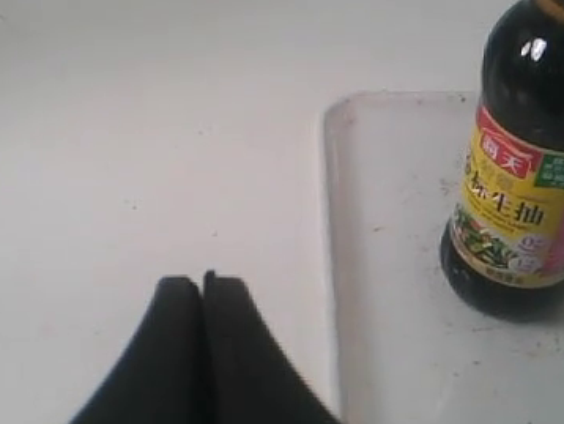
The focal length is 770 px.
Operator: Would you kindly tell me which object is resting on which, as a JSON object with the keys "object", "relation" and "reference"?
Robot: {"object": "bottle", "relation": "on", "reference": "tray"}
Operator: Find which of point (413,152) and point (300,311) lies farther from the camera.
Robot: point (413,152)
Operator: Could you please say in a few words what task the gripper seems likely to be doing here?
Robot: Probably picking up or placing a bottle
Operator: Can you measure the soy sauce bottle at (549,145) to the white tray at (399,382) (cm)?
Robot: 14.5 centimeters
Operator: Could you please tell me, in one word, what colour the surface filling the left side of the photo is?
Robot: White
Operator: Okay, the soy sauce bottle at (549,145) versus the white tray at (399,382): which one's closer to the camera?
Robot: the soy sauce bottle
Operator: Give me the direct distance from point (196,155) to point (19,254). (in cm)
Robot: 12.6 centimeters
